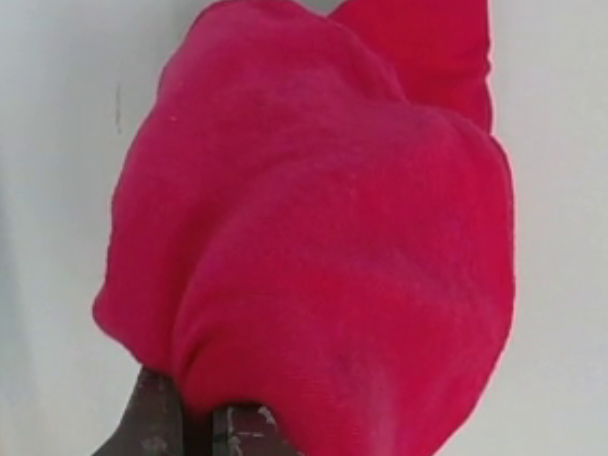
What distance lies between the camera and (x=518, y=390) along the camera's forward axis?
1.488ft

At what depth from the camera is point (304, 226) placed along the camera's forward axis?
16.0 cm

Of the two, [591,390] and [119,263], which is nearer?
[119,263]

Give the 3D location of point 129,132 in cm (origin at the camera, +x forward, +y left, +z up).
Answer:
(45.2, 9.5, 5.2)

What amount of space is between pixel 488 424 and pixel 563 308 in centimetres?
7.3

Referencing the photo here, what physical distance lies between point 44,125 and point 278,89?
283mm

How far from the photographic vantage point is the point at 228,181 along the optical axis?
170 mm

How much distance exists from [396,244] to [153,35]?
1.018 ft

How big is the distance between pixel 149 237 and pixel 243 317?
34mm

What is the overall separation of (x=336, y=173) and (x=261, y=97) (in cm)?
3.4

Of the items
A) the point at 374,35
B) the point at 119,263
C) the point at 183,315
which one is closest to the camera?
the point at 183,315

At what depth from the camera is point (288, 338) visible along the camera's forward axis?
138mm

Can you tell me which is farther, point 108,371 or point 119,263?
point 108,371

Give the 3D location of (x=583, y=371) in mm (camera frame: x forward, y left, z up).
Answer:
(453, -145, -76)

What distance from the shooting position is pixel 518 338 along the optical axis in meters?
0.45

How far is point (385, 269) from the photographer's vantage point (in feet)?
0.55

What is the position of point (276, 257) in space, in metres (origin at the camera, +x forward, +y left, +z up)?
(0.150, 0.005, -0.005)

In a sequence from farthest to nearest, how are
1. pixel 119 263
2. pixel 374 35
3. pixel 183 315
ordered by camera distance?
pixel 374 35
pixel 119 263
pixel 183 315

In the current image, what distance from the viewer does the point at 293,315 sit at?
14.2 centimetres

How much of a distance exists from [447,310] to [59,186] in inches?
12.48

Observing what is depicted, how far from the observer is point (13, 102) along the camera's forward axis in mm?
452

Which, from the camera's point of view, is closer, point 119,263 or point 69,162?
point 119,263

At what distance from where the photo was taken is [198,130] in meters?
0.18
